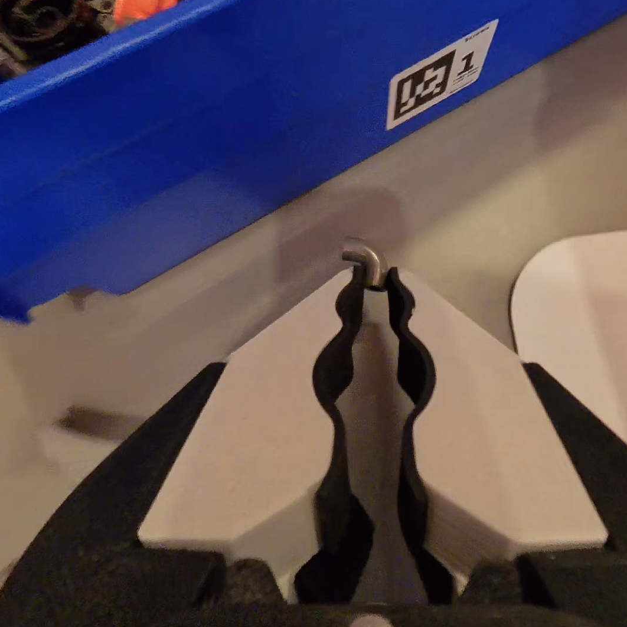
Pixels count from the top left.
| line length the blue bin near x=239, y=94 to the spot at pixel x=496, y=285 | 11 centimetres |
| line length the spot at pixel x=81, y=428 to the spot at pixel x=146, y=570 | 13 centimetres |
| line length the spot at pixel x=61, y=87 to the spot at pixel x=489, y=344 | 9 centimetres |
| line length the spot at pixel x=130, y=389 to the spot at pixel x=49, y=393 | 3 centimetres |
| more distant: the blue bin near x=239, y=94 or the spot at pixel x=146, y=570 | the blue bin near x=239, y=94 |
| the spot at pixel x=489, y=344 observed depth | 10 centimetres |
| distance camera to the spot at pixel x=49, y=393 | 18 centimetres |
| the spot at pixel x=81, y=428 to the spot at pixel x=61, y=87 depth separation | 9 centimetres |
